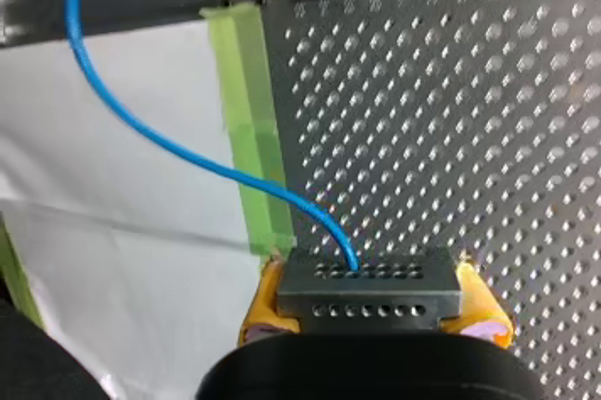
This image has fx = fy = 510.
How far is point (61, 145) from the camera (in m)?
0.542
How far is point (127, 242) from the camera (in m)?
0.550
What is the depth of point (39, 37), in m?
0.504
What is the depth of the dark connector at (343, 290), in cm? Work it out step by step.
Actual size ≈ 3.9 cm
Edges: (277, 290), (460, 290)
Size in the image = 460 - 277 = 183 px
Depth = focal length · actual size / size in the image = 510 · 3.9 / 183 = 10.9 cm
